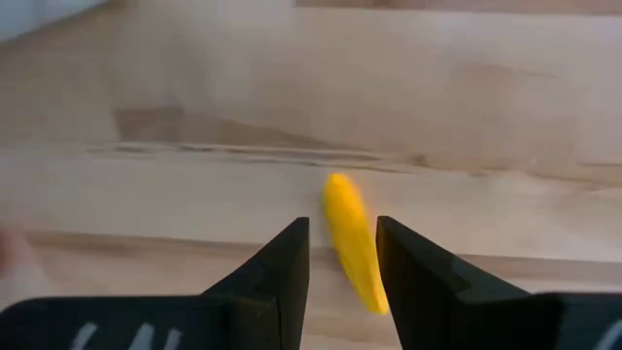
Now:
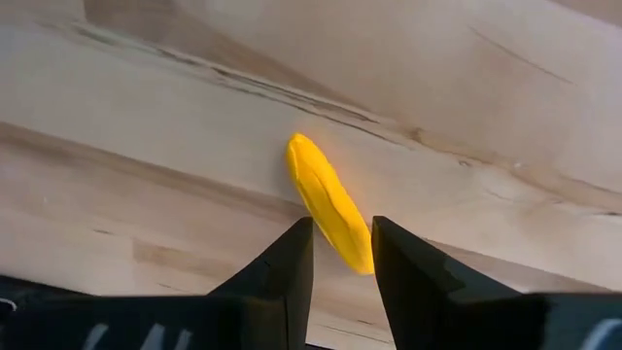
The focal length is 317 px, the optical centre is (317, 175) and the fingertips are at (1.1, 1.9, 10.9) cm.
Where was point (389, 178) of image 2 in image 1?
[408, 205]
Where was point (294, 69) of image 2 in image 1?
[297, 133]
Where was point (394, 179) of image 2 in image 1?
[413, 205]
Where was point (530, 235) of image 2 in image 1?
[572, 228]
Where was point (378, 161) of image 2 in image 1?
[394, 193]
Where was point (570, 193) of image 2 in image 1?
[603, 178]
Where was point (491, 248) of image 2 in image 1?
[533, 249]
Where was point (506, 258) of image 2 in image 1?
[553, 256]
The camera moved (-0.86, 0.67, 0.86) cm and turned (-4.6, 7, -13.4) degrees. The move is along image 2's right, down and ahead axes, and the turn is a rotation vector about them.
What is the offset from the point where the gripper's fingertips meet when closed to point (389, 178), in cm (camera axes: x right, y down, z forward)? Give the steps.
Same point in image 1: (408, 205)
Lens distortion: small
Corrected for the turn = (408, 205) rotated by (4.6, -7, 13.4) degrees = (361, 194)
Parallax in x = 361 - 389 = -28 px
Pixels from centre = 361 - 317 = 44 px
Depth = (focal length * move right - pixels from centre * move ahead) / parallax = (317 * (-0.86) - 44 * 0.86) / (-28) = (-272.62 - 37.84) / (-28) = -310.46 / (-28) = 11.1 cm
Right of the camera = (x - centre x) * depth / focal length = (389 - 317) * 11.1 / 317 = 2.5 cm
Down from the camera = (y - centre y) * depth / focal length = (178 - 175) * 11.1 / 317 = 0.1 cm
Offset = (right, down, depth) - fingertips = (2.5, 0.1, 11.1) - (1.1, 1.9, 10.9) = (1.4, -1.8, 0.2) cm
Would the fingertips close on that exact spot? maybe
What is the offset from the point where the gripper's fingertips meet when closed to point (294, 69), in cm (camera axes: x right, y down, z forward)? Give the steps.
Same point in image 1: (297, 133)
Lens distortion: small
Corrected for the turn = (297, 133) rotated by (4.6, -7, 13.4) degrees = (271, 98)
Parallax in y = 98 - 69 = 29 px
Pixels from centre = 98 - 175 = -77 px
Depth = (focal length * move down - pixels from centre * move ahead) / parallax = (317 * 0.67 - (-77) * 0.86) / 29 = (212.39 - (-66.22)) / 29 = 278.61 / 29 = 9.6 cm
Right of the camera = (x - centre x) * depth / focal length = (294 - 317) * 9.6 / 317 = -0.7 cm
Down from the camera = (y - centre y) * depth / focal length = (69 - 175) * 9.6 / 317 = -3.2 cm
Offset = (right, down, depth) - fingertips = (-0.7, -3.2, 9.6) - (1.1, 1.9, 10.9) = (-1.8, -5.1, -1.3) cm
Would the fingertips close on that exact spot? no
